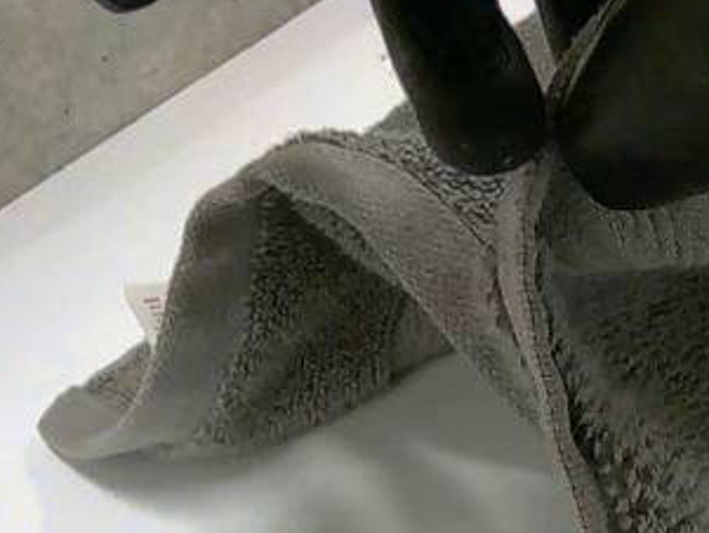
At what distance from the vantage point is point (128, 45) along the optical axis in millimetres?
728

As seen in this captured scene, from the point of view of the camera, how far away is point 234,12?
0.750m

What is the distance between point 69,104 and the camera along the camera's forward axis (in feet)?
2.370

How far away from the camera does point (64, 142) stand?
2.383 feet

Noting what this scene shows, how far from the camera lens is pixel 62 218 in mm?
606

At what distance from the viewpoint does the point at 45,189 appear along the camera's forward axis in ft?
2.270

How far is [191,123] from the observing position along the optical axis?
0.656 m
